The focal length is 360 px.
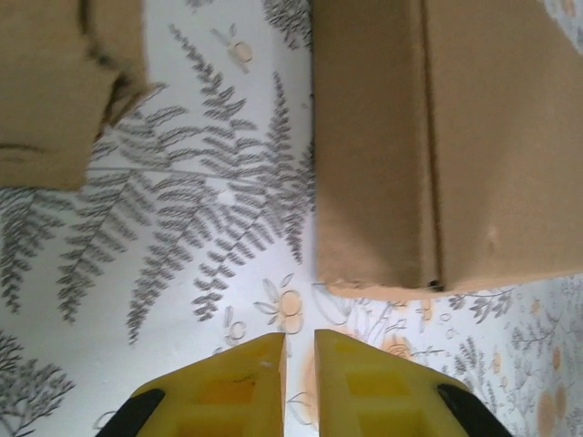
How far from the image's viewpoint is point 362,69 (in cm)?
13.4

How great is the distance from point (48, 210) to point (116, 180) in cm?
1.9

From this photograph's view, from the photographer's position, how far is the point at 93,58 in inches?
4.05

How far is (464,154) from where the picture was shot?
0.125m

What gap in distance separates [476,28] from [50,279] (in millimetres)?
173

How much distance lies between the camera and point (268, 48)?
14.5 cm

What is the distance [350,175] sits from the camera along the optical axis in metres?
0.136

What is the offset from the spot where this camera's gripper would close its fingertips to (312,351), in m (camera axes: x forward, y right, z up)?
(0.052, 0.006, -0.020)

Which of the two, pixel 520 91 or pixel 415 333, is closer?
pixel 520 91

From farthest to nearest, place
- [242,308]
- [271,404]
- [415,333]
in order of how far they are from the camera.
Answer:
[415,333] > [242,308] > [271,404]

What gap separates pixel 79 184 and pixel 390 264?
97mm

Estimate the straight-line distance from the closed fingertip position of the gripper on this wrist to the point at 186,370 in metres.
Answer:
0.033

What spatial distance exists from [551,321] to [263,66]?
1.149 ft

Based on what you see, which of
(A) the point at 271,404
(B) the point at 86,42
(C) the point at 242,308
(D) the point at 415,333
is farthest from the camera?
(D) the point at 415,333

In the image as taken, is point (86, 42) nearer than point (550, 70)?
Yes

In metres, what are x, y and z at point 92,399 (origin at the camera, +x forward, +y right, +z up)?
(0.096, -0.055, -0.049)

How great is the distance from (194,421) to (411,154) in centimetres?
9.6

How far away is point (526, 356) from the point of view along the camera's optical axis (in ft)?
0.931

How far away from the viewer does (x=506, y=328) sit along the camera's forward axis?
0.869ft

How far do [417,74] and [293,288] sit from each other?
0.090 metres

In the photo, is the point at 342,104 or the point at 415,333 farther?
the point at 415,333

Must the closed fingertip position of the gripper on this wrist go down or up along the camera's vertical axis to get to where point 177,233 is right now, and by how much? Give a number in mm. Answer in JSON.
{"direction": "up", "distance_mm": 30}

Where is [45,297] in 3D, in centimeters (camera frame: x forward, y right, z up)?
(9.2, -6.5, -2.0)

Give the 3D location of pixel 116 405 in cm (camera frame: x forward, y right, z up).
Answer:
(10.0, -5.1, -5.3)

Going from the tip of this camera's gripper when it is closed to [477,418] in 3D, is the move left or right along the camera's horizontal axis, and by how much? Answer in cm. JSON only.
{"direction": "right", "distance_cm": 2.7}

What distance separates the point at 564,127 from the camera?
0.200 meters

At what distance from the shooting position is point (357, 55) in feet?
0.448
